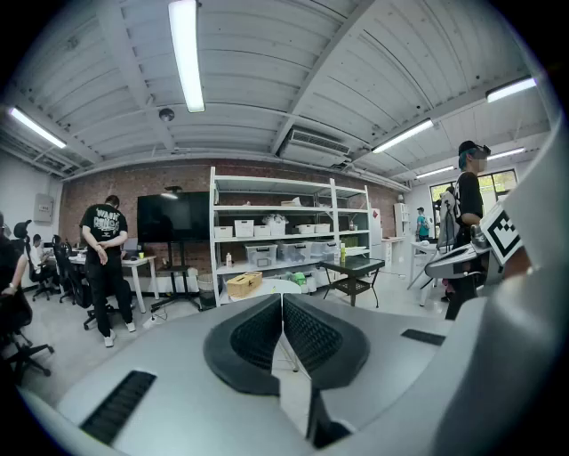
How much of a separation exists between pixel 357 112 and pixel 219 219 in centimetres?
294.2

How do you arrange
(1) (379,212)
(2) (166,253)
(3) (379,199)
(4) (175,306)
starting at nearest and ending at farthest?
1. (4) (175,306)
2. (2) (166,253)
3. (1) (379,212)
4. (3) (379,199)

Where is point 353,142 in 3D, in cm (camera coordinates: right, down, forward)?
(154.4, -187.8, 238.7)

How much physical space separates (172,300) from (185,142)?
112.62 inches

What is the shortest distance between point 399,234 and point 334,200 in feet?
12.159

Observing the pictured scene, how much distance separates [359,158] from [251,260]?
3.229 meters

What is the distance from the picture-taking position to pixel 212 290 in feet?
5.672

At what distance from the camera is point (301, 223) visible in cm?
274.3

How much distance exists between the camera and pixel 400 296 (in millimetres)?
1586

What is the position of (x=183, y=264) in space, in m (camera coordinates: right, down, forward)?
(-1.484, 0.526, 1.741)

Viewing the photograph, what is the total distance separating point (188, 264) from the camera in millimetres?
2004

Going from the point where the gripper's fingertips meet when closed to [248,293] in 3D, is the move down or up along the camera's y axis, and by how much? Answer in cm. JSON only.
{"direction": "down", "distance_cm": 37.8}

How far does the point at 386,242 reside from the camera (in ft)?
9.590

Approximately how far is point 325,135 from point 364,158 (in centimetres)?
157.4

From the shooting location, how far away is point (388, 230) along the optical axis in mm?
3871

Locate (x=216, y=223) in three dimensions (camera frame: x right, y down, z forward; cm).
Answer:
(-109.8, -10.6, 213.7)

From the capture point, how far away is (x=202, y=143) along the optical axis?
7.243 ft

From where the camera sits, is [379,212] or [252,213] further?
[379,212]

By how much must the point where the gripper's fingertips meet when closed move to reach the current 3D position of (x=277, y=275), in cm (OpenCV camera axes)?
(-6.0, 60.0, 172.4)

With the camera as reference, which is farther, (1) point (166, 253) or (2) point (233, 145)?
(2) point (233, 145)

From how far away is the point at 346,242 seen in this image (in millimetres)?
2588

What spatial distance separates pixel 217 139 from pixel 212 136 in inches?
4.27

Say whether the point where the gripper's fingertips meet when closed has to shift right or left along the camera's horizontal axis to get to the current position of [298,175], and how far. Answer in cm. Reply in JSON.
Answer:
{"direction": "right", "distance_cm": 35.7}

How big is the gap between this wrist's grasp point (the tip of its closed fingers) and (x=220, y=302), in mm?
1914

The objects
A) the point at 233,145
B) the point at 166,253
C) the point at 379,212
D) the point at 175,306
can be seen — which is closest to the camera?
the point at 175,306

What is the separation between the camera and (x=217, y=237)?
5.357 ft

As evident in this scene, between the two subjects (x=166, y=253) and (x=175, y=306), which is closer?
(x=175, y=306)
